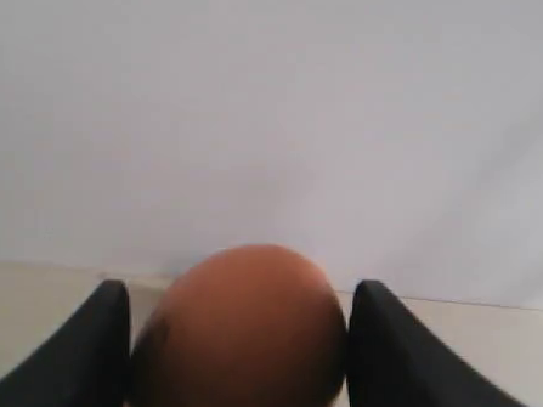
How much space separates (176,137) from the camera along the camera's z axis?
1.411 feet

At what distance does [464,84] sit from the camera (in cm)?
45.2

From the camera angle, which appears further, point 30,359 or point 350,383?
point 350,383

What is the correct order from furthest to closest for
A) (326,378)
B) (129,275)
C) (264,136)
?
1. (129,275)
2. (264,136)
3. (326,378)

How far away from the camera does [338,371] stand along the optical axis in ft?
0.366

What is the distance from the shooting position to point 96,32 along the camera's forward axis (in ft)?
1.162

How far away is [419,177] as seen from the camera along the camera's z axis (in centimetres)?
52.0

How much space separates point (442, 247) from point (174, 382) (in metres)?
0.534

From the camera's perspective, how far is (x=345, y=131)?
46.2cm

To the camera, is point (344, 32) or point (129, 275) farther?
point (129, 275)

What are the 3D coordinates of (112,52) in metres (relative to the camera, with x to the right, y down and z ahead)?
(-0.100, -0.094, 0.367)

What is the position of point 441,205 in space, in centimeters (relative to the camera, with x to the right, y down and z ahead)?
(15.4, 0.2, 55.5)

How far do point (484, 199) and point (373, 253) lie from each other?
0.112 m

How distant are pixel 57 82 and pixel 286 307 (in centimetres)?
31.7

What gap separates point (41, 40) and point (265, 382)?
1.021ft

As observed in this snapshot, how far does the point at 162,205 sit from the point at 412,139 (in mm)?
208

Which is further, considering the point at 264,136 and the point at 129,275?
the point at 129,275

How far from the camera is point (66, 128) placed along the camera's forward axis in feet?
1.322

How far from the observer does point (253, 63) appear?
1.299 ft

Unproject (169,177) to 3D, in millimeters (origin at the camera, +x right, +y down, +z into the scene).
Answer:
(-79, -20, 458)

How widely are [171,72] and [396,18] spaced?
152 mm

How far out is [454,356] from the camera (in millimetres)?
93

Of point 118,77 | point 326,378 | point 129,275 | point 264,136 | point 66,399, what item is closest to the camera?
point 66,399
